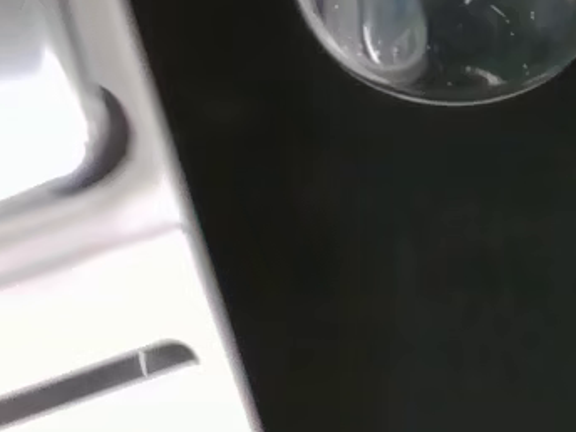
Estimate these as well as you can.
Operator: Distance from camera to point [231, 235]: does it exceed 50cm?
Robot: nope
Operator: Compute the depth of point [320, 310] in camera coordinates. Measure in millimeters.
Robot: 267mm
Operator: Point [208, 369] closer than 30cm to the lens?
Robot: yep
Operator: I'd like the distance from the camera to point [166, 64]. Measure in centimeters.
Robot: 31.1cm
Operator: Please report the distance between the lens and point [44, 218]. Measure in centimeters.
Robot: 21.2cm
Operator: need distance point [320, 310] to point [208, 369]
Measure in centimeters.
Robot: 6.4cm
